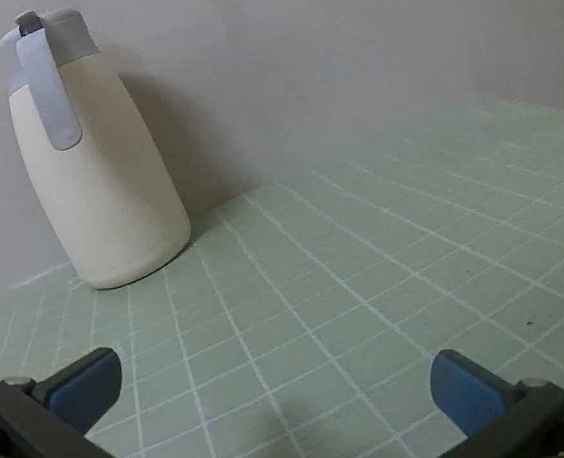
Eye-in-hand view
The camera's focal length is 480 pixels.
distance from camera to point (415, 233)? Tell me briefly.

Maybe 32.5 centimetres.

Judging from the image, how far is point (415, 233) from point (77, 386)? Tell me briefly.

26.7 centimetres

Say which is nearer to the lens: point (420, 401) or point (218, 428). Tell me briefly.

Should be point (420, 401).

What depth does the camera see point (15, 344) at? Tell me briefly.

Depth: 39.8 centimetres.

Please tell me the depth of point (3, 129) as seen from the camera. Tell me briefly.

Maybe 47.5 centimetres.

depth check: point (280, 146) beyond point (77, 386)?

Yes

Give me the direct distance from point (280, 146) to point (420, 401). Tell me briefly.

Best guess: 42.2 centimetres.

